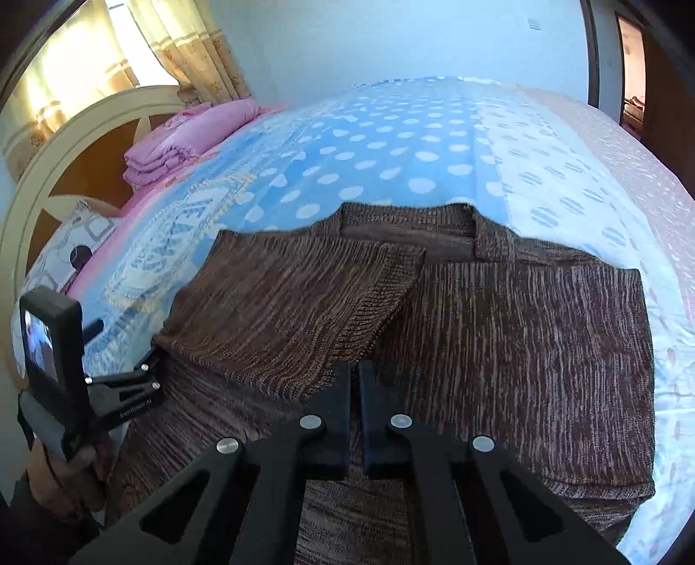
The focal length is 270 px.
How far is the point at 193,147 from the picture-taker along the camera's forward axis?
0.710 meters

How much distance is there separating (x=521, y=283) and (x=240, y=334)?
215 millimetres

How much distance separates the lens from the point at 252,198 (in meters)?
0.363

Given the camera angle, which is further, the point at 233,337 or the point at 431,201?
the point at 431,201

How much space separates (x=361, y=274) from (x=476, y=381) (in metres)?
0.113

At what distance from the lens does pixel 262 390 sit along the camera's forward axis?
15.6cm

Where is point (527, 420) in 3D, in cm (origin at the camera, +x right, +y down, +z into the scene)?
(9.9, 6.7, 11.3)

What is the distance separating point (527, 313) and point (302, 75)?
2333mm

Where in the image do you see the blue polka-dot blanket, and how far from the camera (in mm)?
(391, 144), 370 mm

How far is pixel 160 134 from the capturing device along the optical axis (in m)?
0.776

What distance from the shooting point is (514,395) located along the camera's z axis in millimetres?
124

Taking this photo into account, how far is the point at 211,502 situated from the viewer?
0.134ft

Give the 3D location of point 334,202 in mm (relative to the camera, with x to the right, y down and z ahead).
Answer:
(-18, -114, 301)

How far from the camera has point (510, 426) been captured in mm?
115

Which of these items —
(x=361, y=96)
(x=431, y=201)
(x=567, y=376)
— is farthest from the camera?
(x=361, y=96)

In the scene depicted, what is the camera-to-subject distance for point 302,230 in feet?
0.874

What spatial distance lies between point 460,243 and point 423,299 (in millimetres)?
61

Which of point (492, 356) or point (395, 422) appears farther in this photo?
point (492, 356)
